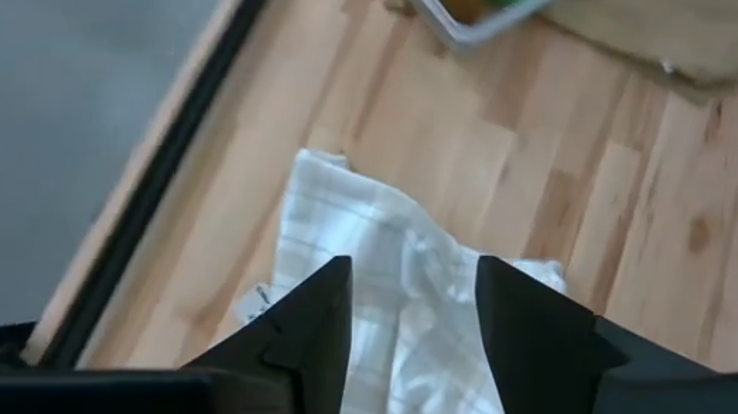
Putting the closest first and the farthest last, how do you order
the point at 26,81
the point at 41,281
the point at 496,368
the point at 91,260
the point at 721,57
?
the point at 496,368 < the point at 91,260 < the point at 721,57 < the point at 41,281 < the point at 26,81

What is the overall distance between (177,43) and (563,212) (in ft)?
4.304

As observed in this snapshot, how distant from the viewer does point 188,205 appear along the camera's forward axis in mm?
413

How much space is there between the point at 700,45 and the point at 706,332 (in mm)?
280

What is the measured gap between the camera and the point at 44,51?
1357mm

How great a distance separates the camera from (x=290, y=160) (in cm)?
42.3

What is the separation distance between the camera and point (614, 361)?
60 millimetres

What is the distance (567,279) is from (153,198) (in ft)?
1.231

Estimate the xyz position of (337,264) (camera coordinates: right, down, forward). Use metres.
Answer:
(-0.007, 0.012, 0.098)

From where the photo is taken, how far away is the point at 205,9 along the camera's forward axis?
139.3cm

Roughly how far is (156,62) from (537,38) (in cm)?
123.6

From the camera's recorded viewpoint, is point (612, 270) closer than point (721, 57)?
Yes

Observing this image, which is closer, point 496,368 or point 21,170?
point 496,368

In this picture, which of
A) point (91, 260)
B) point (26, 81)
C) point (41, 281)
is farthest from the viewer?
point (26, 81)

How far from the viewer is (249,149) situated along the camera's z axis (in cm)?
42.4

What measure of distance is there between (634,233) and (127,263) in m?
0.456

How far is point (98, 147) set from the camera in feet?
4.299

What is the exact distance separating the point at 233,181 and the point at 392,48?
0.199 metres

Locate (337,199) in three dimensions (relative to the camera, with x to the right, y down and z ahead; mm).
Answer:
(-25, -6, 367)

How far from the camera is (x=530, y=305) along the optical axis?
78 mm

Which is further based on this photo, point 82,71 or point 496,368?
point 82,71

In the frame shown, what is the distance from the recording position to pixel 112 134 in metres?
1.318

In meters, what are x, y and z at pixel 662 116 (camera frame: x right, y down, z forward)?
(0.290, -0.089, 0.441)
